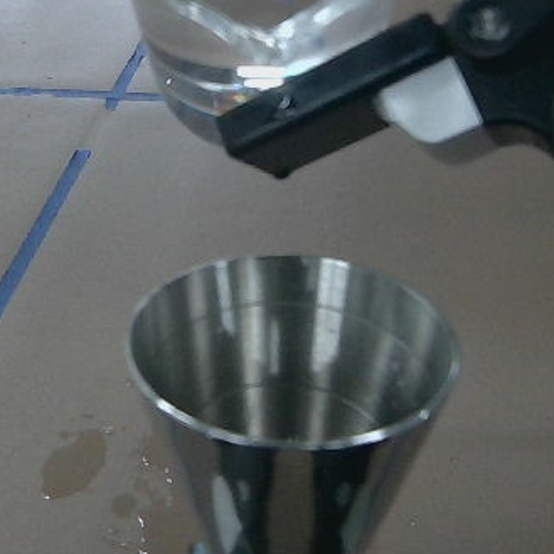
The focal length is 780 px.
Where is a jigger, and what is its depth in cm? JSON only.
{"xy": [295, 381], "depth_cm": 19.2}
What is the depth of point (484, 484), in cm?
29.4
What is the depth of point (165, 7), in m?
0.127
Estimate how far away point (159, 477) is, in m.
0.304
